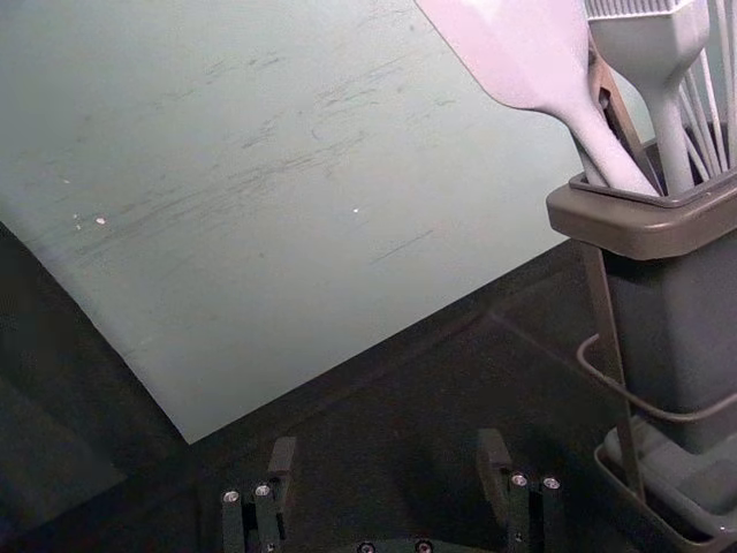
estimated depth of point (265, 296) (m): 0.695
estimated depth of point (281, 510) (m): 0.146
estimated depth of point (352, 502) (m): 0.292
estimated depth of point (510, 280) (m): 0.435
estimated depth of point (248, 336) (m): 0.706
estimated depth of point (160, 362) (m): 0.672
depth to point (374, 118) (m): 0.666
